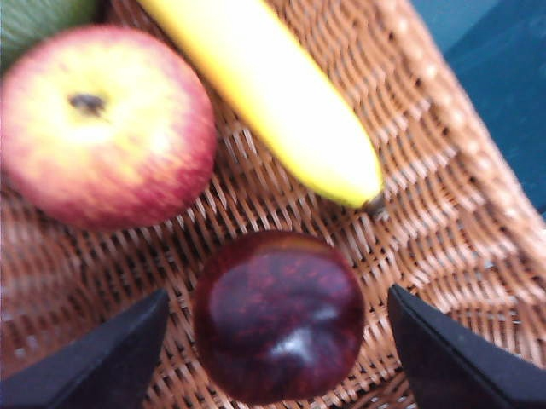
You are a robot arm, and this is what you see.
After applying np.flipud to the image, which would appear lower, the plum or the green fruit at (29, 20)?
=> the green fruit
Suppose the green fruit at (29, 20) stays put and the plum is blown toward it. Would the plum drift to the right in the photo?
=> no
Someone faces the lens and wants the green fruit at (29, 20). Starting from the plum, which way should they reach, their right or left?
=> right
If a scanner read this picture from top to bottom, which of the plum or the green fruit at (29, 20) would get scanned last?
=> the plum
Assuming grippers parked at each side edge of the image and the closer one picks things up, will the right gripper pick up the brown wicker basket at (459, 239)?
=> yes
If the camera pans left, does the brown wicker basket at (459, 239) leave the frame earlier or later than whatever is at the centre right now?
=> earlier
